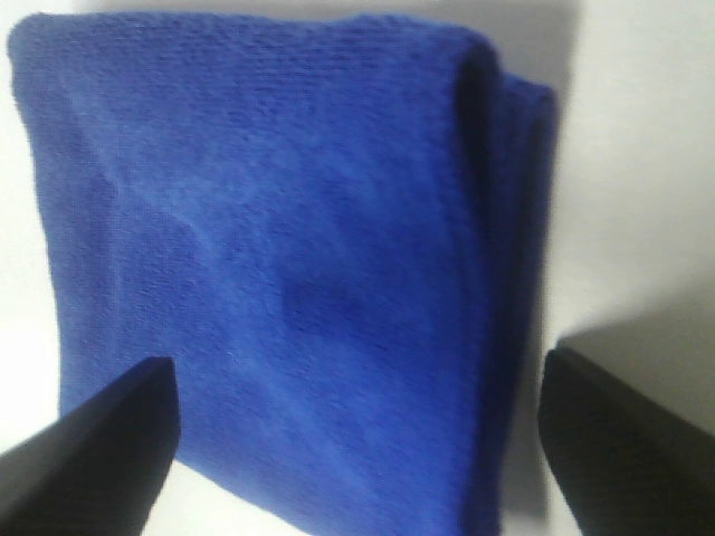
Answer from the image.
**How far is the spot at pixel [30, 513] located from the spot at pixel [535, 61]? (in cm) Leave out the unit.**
9.7

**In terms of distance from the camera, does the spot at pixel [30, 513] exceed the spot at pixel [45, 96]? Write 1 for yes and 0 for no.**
0

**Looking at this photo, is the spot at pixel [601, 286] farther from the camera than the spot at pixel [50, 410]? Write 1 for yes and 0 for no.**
0

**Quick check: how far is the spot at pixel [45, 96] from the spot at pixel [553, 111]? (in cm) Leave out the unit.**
12.5

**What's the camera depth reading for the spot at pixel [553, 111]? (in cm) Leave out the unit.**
9.5

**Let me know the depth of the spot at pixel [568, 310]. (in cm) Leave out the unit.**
10.3

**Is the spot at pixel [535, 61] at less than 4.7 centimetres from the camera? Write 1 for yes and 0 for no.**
0

